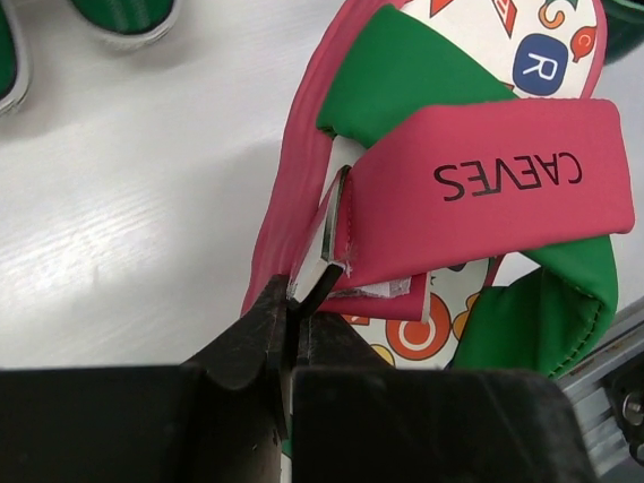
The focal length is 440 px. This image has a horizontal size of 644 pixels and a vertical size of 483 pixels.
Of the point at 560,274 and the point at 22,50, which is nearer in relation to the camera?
the point at 560,274

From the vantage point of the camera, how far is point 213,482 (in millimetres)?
46

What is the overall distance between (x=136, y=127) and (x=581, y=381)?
434 mm

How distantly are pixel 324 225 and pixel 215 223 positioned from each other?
220mm

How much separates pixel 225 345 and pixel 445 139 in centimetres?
7.1

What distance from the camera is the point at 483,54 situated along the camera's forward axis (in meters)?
0.15

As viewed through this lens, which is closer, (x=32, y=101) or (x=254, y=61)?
(x=32, y=101)

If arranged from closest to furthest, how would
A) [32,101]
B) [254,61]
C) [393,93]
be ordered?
1. [393,93]
2. [32,101]
3. [254,61]

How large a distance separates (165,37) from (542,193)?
0.30 meters

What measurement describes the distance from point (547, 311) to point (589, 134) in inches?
2.17

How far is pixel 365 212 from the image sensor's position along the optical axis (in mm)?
114

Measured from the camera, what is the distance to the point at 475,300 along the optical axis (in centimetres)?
16.7

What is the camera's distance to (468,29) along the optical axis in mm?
150

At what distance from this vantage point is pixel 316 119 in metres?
0.14

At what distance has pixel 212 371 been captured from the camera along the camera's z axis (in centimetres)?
7.2

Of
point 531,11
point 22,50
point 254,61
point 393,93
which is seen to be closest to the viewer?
point 393,93

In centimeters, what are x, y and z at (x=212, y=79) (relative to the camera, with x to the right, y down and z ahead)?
(-8.1, -11.9, 32.2)

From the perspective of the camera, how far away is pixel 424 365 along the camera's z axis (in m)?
0.16

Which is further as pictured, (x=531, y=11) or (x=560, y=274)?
(x=531, y=11)

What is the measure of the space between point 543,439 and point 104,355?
31.6cm

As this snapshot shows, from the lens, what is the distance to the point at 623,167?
119 mm

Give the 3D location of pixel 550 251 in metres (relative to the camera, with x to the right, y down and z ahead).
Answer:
(0.060, 0.003, 0.115)

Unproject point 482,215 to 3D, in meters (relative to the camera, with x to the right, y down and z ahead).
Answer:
(0.038, -0.006, 0.106)
